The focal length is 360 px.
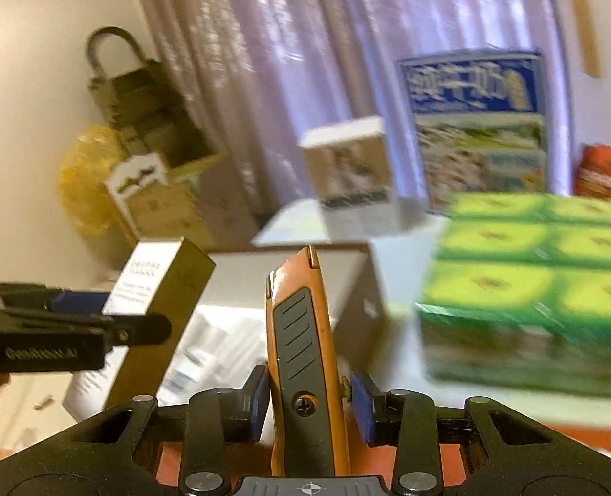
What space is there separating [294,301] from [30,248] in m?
1.705

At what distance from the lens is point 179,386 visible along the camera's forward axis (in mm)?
404

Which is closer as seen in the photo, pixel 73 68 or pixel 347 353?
pixel 347 353

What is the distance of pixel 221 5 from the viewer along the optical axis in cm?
144.1

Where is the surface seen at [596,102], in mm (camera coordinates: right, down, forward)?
(782, -425, 705)

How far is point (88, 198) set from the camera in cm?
139.5

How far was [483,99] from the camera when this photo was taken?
0.464m

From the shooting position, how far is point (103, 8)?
57.88 inches

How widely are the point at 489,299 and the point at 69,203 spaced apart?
167.0cm

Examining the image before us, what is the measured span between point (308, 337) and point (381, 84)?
145.6 centimetres

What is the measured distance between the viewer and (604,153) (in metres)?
0.420

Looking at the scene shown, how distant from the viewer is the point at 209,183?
1.269m

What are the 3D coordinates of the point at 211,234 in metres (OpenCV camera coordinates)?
(-0.331, -0.050, 1.275)

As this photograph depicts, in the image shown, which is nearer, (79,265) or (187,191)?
(187,191)

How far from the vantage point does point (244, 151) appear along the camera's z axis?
6.279ft

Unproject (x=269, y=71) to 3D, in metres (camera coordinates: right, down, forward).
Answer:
(-0.171, -0.832, 1.576)

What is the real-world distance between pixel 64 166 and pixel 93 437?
66.96 inches

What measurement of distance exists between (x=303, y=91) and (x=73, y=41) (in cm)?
123.7

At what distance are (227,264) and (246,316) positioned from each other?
0.088 metres

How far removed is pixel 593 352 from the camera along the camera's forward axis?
0.229 m

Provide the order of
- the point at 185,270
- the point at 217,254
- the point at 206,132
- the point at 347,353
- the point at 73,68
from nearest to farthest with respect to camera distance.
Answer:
1. the point at 185,270
2. the point at 347,353
3. the point at 217,254
4. the point at 73,68
5. the point at 206,132

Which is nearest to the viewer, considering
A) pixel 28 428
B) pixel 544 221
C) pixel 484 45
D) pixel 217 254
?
pixel 544 221

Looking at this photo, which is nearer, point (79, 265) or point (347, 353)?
point (347, 353)
